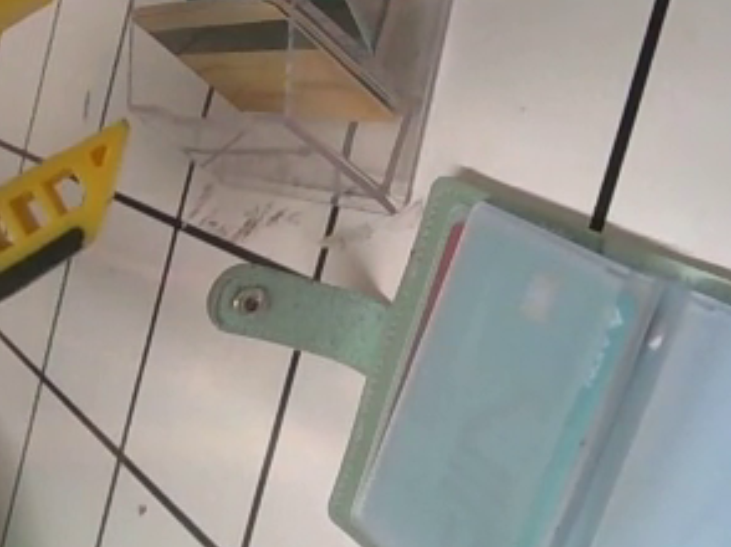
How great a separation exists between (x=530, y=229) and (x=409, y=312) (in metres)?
0.049

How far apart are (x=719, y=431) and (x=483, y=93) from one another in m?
0.114

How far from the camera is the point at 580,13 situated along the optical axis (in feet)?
0.815

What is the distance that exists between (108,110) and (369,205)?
0.696ft

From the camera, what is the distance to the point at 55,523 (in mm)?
443

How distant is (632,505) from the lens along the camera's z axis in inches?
8.16

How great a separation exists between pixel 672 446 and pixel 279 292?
0.121 m

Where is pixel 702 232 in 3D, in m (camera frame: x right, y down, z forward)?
(0.070, -0.009, 0.215)

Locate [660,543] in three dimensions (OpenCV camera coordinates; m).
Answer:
(0.058, 0.053, 0.202)

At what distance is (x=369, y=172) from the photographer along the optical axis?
0.988 ft

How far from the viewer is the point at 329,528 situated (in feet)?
0.963

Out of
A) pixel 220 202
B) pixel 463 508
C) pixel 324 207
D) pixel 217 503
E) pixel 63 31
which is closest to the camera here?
pixel 463 508

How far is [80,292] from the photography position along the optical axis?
1.500 ft

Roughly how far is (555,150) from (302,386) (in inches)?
4.53

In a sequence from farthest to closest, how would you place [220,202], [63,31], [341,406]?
[63,31], [220,202], [341,406]

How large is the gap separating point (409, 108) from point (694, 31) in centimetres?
9.0

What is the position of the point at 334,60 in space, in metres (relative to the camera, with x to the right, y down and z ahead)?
(-0.009, -0.059, 0.270)

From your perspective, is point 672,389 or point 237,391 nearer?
point 672,389

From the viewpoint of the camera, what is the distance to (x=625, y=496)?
0.209m

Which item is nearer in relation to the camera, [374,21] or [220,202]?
[374,21]

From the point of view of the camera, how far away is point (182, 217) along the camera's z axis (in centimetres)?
38.9

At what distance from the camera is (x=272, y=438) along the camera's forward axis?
0.322 metres

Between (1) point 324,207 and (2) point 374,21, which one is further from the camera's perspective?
(1) point 324,207
